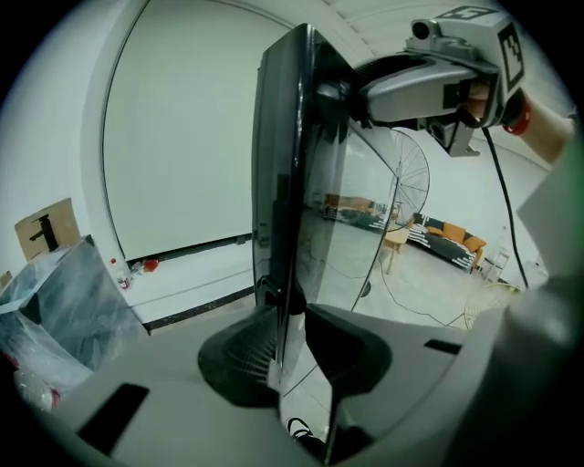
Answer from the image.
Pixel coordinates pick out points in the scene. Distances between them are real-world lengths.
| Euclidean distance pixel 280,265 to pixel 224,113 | 111.5 cm. |
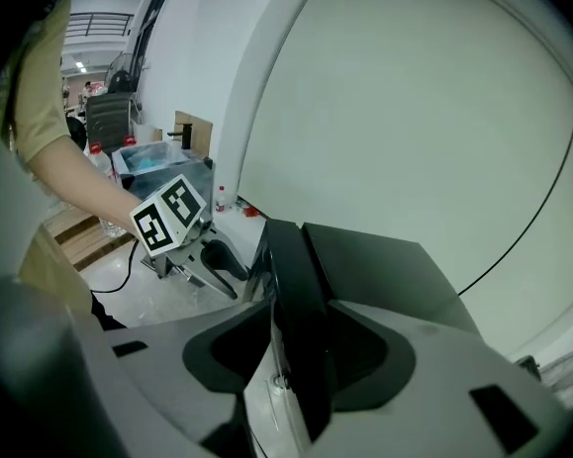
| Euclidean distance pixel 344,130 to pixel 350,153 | 12.2 cm. |
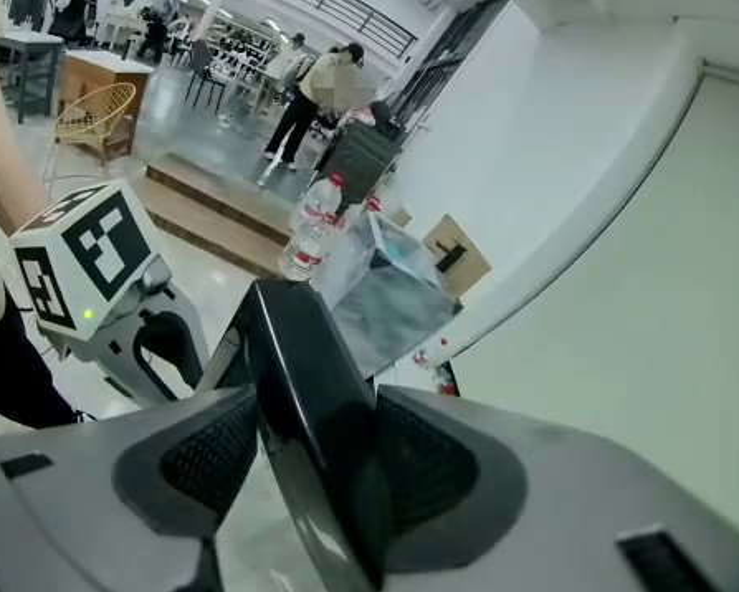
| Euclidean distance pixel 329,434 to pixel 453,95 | 310.2 cm. |
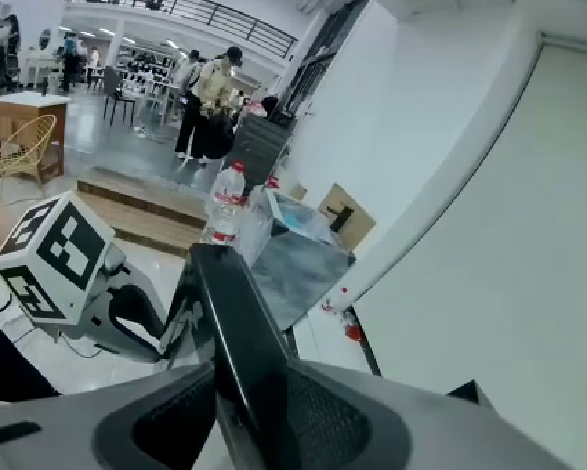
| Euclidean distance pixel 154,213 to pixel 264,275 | 123.6 cm. |
